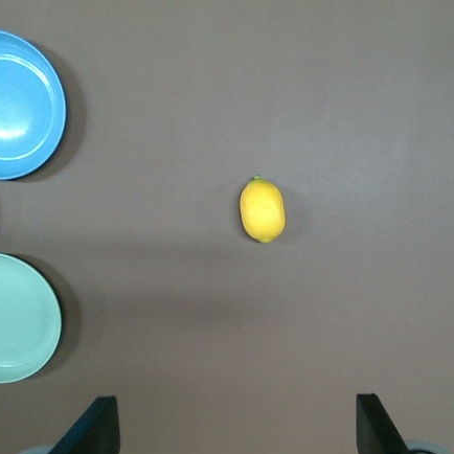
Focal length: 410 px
Measured along its longest side, the lemon is about 9 cm.
Edge to edge, the lemon spans 6 cm.
The estimated depth of the lemon from the camera is 54 cm.
